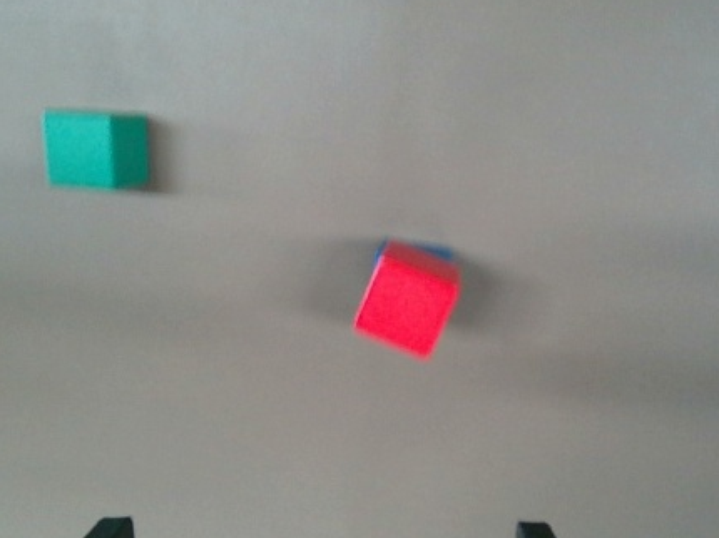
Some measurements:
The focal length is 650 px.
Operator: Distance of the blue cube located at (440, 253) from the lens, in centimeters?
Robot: About 45.6 cm.
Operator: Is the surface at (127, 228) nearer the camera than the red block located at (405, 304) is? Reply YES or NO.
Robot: NO.
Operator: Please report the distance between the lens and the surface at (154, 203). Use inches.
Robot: About 19.2 in.
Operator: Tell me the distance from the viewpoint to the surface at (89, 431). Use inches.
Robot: About 21.4 in.
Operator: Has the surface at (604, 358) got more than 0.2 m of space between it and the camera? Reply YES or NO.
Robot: YES.
